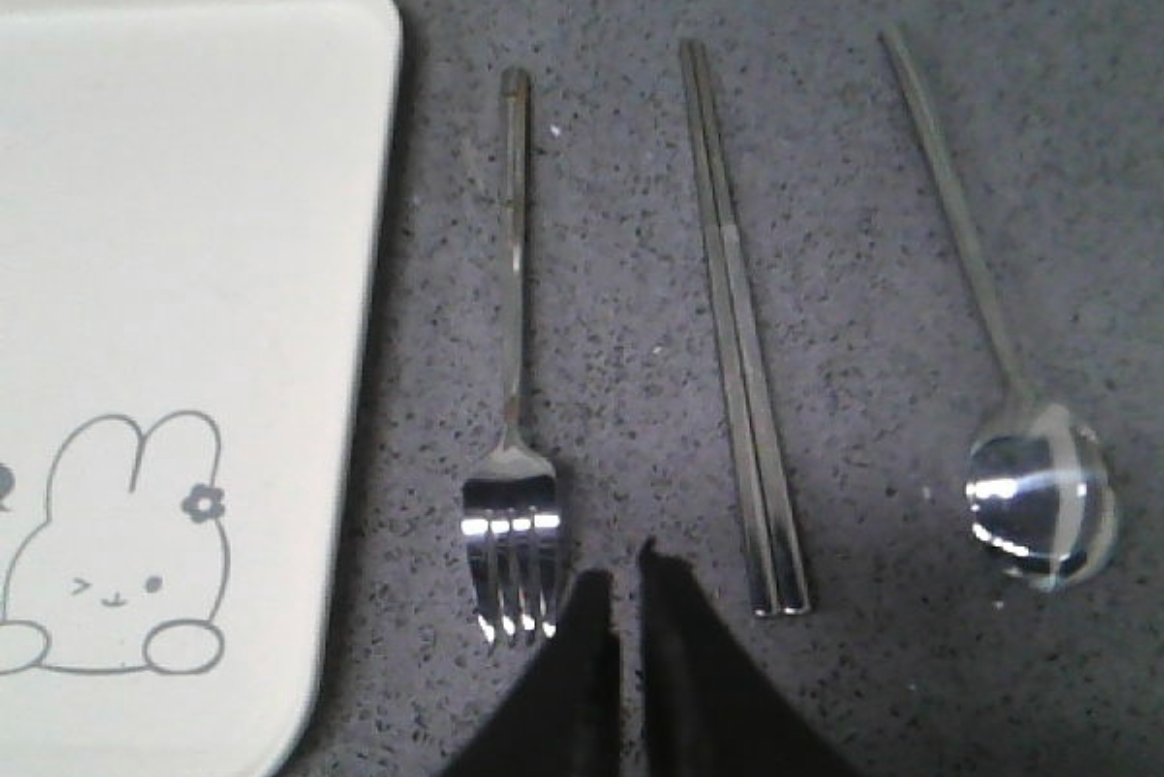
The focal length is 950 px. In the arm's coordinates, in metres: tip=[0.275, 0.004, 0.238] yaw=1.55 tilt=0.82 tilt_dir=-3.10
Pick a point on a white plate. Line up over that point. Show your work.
White plate: at (196, 117)
Where the gripper would land: (673, 743)
Offset right in the image ≈ -0.148 m
Offset up in the image ≈ 0.193 m
Image right, in the arm's axes = (cos(yaw), sin(yaw)) = (cos(1.55), sin(1.55)) = (0.021, 1.000)
Image up, in the arm's axes = (-sin(yaw), cos(yaw)) = (-1.000, 0.021)
Move = offset right × image right + offset up × image up = -0.148 × (0.021, 1.000) + 0.193 × (-1.000, 0.021) = (-0.196, -0.144) m
Target = tip + move = (0.275, 0.004) + (-0.196, -0.144) = (0.079, -0.140) m
Distance to move = √((-0.196)² + (-0.144)²) = 0.243 m
Lined up before moving (within 0.02 m)? 0.243 ≥ 0.02, so no
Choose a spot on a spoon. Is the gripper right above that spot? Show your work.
Spoon: at (1042, 504)
Where the gripper would land: (673, 743)
Offset right in the image ≈ 0.095 m
Offset up in the image ≈ 0.054 m
Image right, in the arm's axes = (cos(yaw), sin(yaw)) = (cos(1.55), sin(1.55)) = (0.021, 1.000)
Image up, in the arm's axes = (-sin(yaw), cos(yaw)) = (-1.000, 0.021)
Move = offset right × image right + offset up × image up = 0.095 × (0.021, 1.000) + 0.054 × (-1.000, 0.021) = (-0.052, 0.096) m
Target = tip + move = (0.275, 0.004) + (-0.052, 0.096) = (0.223, 0.100) m
Distance to move = √((-0.052)² + 0.096²) = 0.109 m
Lined up (within 0.02 m)? 0.109 ≥ 0.02, so no
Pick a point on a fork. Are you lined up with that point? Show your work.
Fork: at (510, 512)
Where the gripper would land: (673, 743)
Offset right in the image ≈ -0.038 m
Offset up in the image ≈ 0.052 m
Image right, in the arm's axes = (cos(yaw), sin(yaw)) = (cos(1.55), sin(1.55)) = (0.021, 1.000)
Image up, in the arm's axes = (-sin(yaw), cos(yaw)) = (-1.000, 0.021)
Move = offset right × image right + offset up × image up = -0.038 × (0.021, 1.000) + 0.052 × (-1.000, 0.021) = (-0.053, -0.037) m
Target = tip + move = (0.275, 0.004) + (-0.053, -0.037) = (0.222, -0.033) m
Distance to move = √((-0.053)² + (-0.037)²) = 0.065 m
Lined up (within 0.02 m)? 0.065 ≥ 0.02, so no
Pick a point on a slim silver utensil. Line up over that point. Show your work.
Slim silver utensil: at (771, 547)
Where the gripper would land: (673, 743)
Offset right in the image ≈ 0.027 m
Offset up in the image ≈ 0.046 m
Image right, in the arm's axes = (cos(yaw), sin(yaw)) = (cos(1.55), sin(1.55)) = (0.021, 1.000)
Image up, in the arm's axes = (-sin(yaw), cos(yaw)) = (-1.000, 0.021)
Move = offset right × image right + offset up × image up = 0.027 × (0.021, 1.000) + 0.046 × (-1.000, 0.021) = (-0.045, 0.028) m
Target = tip + move = (0.275, 0.004) + (-0.045, 0.028) = (0.230, 0.032) m
Distance to move = √((-0.045)² + 0.028²) = 0.053 m
Lined up before moving (within 0.02 m)? 0.053 ≥ 0.02, so no
